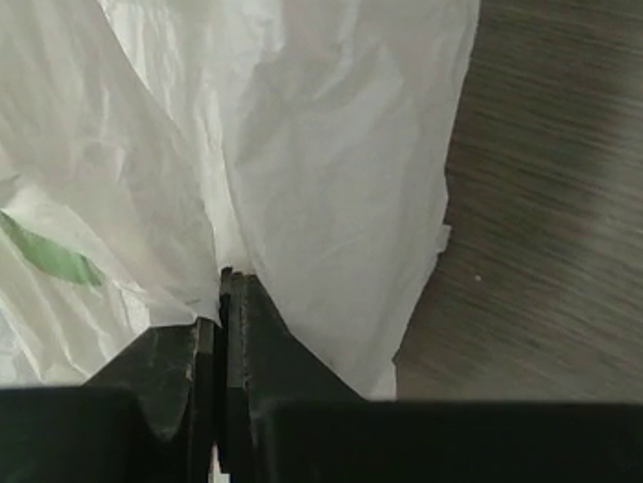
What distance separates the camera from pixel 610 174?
0.24 meters

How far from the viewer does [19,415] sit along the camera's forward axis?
0.03m

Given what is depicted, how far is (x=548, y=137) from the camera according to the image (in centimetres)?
24.7

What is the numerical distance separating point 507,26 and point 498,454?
242mm

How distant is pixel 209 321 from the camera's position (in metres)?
0.11

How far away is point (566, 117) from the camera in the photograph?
0.24 meters

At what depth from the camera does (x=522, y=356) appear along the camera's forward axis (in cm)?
24.8

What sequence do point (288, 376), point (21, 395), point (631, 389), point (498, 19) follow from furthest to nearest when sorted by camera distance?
1. point (498, 19)
2. point (631, 389)
3. point (288, 376)
4. point (21, 395)

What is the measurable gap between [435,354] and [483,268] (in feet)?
0.11

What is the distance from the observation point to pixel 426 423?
0.04 meters

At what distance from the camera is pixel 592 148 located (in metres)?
0.24

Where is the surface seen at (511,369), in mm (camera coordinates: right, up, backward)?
(62, -42, -249)

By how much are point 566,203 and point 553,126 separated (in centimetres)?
2.6

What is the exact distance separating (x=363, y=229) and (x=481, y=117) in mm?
136

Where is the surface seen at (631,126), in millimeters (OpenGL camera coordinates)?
(97, 36, -236)

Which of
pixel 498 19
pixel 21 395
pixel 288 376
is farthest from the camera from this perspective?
pixel 498 19

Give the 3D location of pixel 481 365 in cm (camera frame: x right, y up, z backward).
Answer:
(5.4, -4.2, -25.4)

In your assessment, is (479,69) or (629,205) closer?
(629,205)

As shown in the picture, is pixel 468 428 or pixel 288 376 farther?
pixel 288 376

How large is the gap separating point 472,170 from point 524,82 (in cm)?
3.4

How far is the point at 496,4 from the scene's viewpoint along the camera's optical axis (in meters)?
0.26

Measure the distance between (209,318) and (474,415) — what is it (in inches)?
3.23
